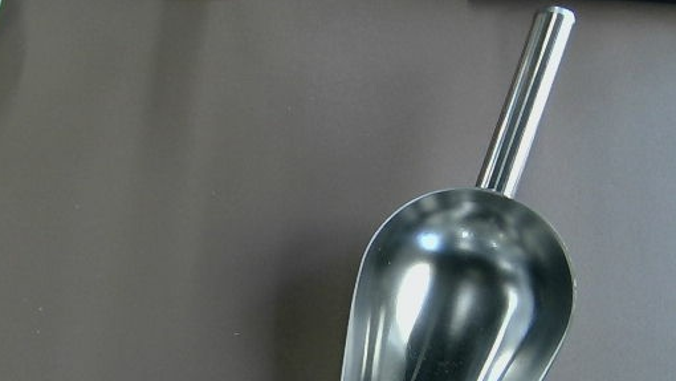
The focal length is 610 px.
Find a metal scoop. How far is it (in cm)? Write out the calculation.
Position in the image: (457, 340)
Opposite edges: (381, 226), (570, 270)
Size in pixels = √((570 - 381)² + (270 - 226)²) = 194 px
Physical size ≈ 8.6 cm
Distance from the camera = focal length × physical size / size in pixels = 610 × 8.6 / 194 = 27.0 cm
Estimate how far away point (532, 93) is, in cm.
28.3
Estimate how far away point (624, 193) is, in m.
0.33
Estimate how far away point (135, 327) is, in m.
0.32
